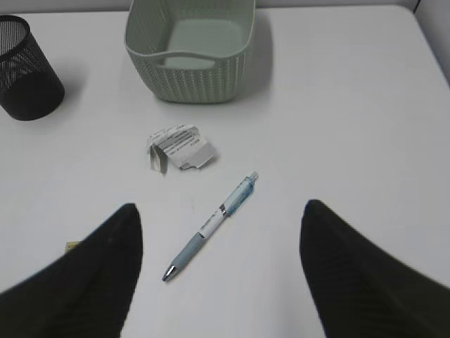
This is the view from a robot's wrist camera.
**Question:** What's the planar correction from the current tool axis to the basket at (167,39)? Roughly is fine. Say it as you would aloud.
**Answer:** three inches left, one inch up

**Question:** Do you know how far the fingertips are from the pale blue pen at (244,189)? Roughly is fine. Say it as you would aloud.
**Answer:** ten inches

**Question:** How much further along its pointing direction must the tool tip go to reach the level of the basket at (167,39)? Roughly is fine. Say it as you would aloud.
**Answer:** seventeen inches

